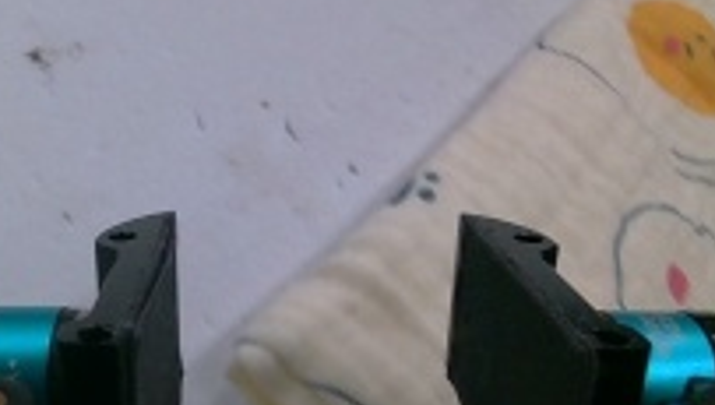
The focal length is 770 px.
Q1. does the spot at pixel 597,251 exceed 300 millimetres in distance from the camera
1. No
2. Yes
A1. 1

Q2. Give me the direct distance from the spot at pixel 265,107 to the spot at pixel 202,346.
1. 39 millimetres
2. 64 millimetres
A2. 2

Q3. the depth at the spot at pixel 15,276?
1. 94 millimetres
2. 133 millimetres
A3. 2

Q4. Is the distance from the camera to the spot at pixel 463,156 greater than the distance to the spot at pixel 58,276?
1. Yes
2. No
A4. 1

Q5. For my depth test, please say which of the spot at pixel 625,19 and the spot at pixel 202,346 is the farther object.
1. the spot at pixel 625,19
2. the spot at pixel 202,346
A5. 1

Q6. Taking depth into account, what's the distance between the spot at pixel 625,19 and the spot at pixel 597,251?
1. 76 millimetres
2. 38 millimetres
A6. 1

